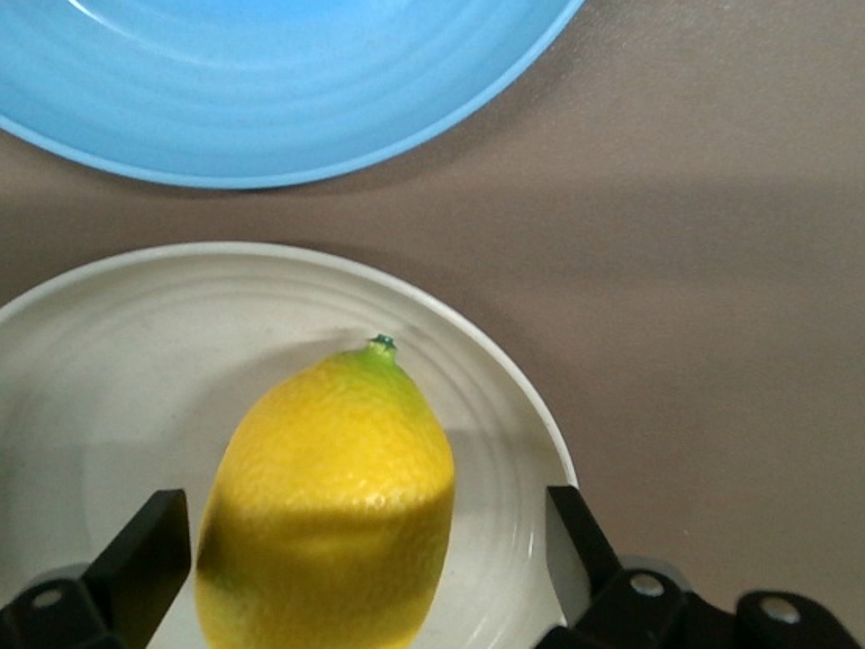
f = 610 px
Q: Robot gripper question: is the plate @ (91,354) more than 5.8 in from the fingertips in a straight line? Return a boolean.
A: False
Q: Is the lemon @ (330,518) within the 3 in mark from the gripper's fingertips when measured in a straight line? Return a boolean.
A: True
